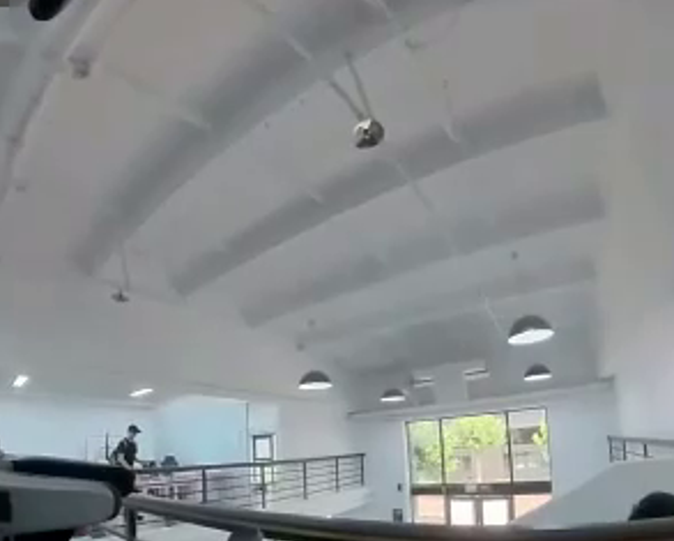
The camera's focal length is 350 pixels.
I'd like to know how much farther the spot at pixel x=81, y=261 is than the spot at pixel x=440, y=148 from where the camera is. -> approx. 2.0 feet
Which of the spot at pixel x=488, y=240 and the spot at pixel x=189, y=183 is at the greater distance from the camera? -> the spot at pixel x=488, y=240
Estimate the distance between the camera and the spot at pixel x=281, y=185. -> approx. 11.8 feet
What distance separates the spot at pixel x=578, y=284 from the camera? -> approx. 15.5 feet
